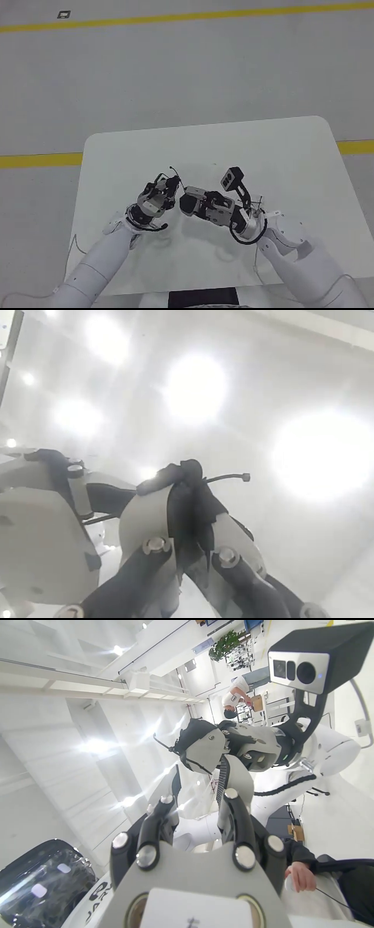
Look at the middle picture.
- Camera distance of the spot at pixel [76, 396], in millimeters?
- roughly 4940 mm
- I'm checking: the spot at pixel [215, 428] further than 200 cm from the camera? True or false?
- true
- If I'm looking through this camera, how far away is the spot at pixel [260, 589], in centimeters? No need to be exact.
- roughly 7 cm
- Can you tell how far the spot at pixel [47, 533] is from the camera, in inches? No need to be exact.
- roughly 4 in
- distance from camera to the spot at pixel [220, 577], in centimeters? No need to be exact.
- roughly 8 cm
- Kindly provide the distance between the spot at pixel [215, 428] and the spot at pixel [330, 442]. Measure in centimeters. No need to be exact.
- roughly 212 cm
